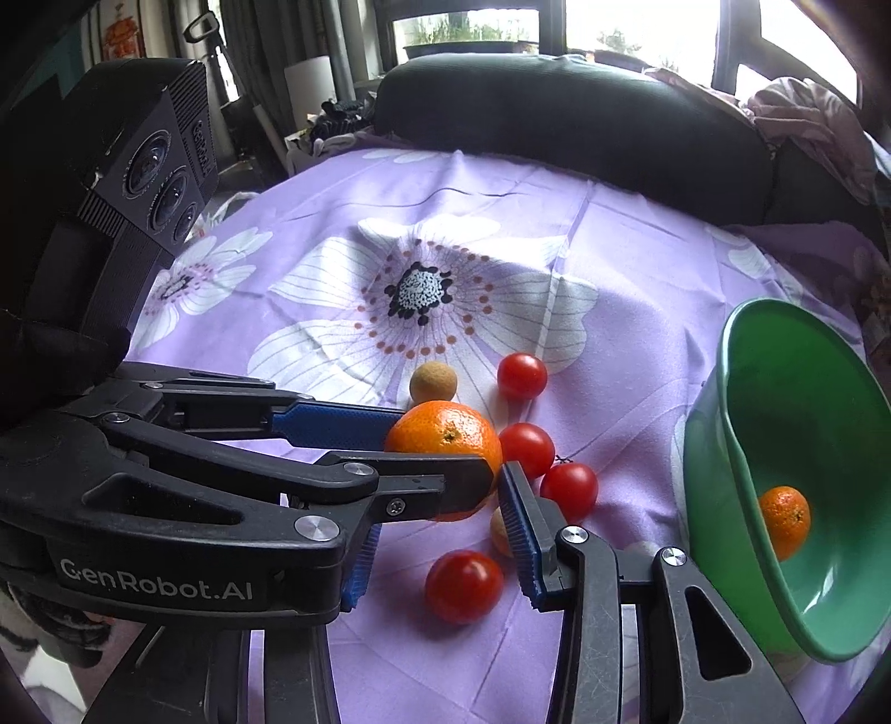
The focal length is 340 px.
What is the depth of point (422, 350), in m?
0.217
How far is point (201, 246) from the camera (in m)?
0.367
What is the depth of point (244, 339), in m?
0.204
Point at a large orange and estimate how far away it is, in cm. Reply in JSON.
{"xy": [437, 426], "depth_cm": 11.3}
